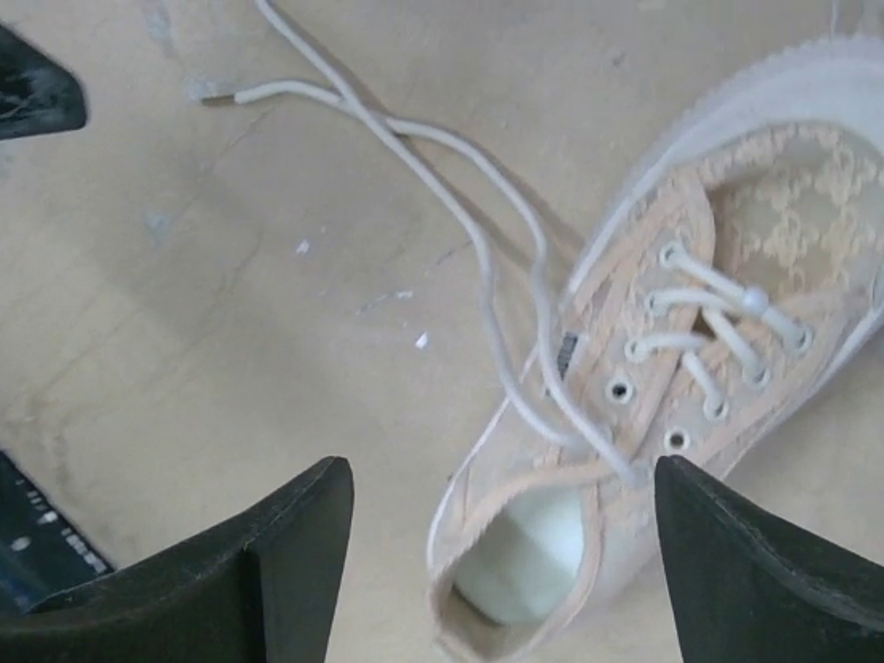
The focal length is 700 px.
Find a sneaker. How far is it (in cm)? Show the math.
Position in the image: (767, 241)
Endpoints: (582, 254), (769, 431)
Size in the image = sqrt((769 - 582)^2 + (431 - 254)^2) = 257 px
Real size: about 8.4 cm
Depth = focal length * real size / size in the image = 700 * 8.4 / 257 = 22.9 cm
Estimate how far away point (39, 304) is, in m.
0.373
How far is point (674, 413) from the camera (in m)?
0.216
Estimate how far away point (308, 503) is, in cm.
11.6
